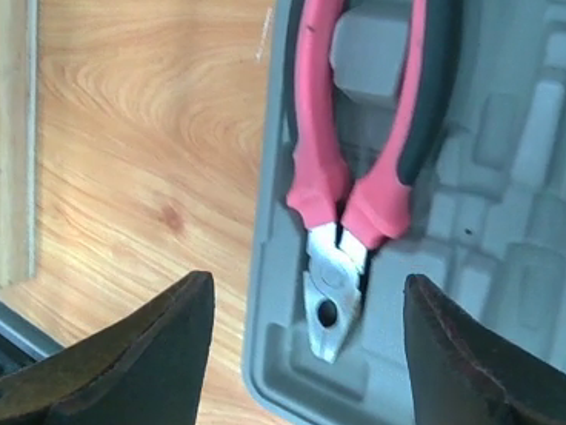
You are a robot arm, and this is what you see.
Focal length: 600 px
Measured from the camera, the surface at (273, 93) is 8.6in away.
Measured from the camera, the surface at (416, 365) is 5.1in away.
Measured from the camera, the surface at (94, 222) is 13.4in away.
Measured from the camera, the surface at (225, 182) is 10.8in away.
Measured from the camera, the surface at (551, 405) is 2.7in away.
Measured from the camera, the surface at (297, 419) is 9.5in away.
